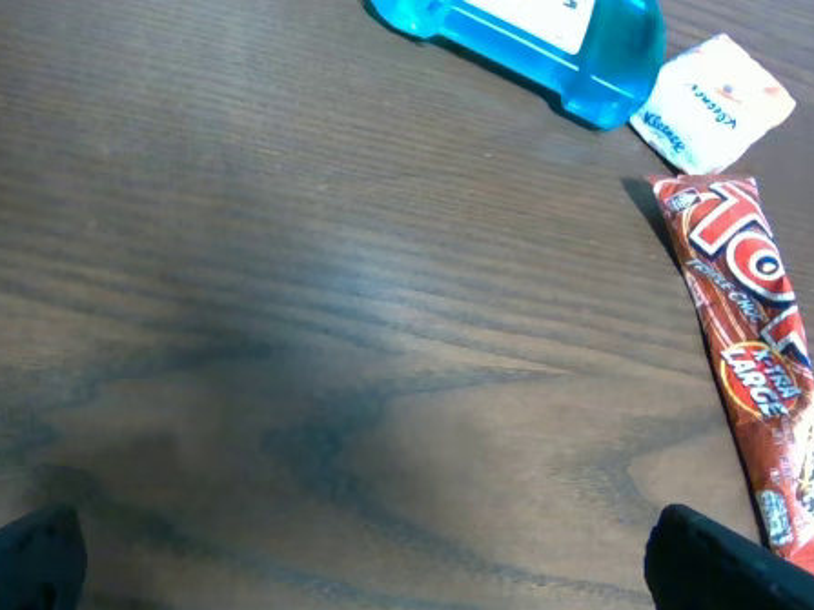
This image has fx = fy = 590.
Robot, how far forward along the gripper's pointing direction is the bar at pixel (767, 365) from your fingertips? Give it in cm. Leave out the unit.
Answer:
13.1
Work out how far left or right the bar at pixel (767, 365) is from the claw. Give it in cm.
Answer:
right 16.1
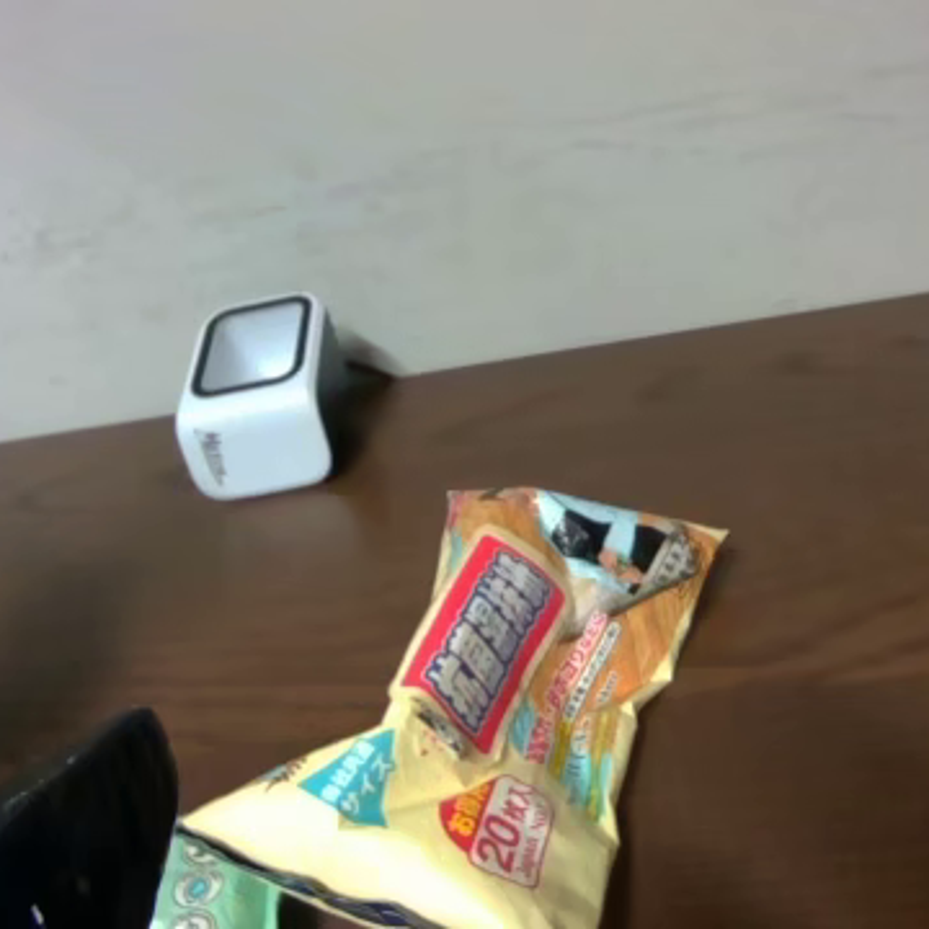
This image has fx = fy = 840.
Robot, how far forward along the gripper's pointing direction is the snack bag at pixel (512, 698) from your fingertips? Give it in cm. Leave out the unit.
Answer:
15.6
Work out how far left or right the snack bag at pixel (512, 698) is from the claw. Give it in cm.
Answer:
left 2.4
